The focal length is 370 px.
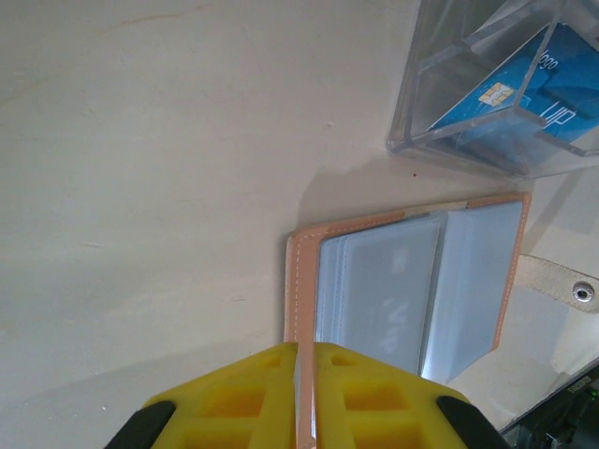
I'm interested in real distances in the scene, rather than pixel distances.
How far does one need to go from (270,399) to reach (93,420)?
79mm

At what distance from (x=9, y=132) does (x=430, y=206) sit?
0.503 ft

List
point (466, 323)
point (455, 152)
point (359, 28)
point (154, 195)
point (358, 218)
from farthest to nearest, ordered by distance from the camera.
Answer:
1. point (466, 323)
2. point (455, 152)
3. point (358, 218)
4. point (359, 28)
5. point (154, 195)

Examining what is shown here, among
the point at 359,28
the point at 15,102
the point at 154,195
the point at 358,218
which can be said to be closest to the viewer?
the point at 15,102

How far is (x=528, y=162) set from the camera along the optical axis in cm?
17.8

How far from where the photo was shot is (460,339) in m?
0.195

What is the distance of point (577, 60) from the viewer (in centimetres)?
12.4

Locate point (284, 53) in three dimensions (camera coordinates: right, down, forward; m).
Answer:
(-0.005, -0.052, 0.112)

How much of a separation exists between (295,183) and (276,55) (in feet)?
0.134

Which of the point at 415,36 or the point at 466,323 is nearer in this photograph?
the point at 415,36

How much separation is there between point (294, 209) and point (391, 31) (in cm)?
7.3

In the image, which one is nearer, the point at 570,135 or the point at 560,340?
the point at 570,135

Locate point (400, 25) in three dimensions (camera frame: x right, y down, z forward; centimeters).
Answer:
(3.6, -7.2, 13.3)

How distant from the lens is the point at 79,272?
98mm

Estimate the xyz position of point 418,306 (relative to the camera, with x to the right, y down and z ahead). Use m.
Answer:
(0.054, 0.038, 0.167)

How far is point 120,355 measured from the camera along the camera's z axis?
0.110 metres

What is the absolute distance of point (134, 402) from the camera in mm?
116

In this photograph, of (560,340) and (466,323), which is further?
(560,340)

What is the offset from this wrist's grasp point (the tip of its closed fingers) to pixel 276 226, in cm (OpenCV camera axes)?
(-1.0, -3.4, 3.4)

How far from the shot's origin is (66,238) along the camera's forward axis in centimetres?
9.4

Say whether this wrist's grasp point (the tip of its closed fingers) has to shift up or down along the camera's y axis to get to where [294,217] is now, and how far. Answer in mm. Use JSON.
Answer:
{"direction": "up", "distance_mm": 37}

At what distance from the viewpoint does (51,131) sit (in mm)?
87

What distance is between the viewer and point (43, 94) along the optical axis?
0.084 m

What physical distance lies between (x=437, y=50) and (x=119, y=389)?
0.547ft

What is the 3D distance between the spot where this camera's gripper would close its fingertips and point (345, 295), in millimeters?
51

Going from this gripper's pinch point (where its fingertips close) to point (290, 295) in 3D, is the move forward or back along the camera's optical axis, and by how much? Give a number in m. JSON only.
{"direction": "forward", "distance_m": 0.042}

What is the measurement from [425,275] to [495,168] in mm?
72
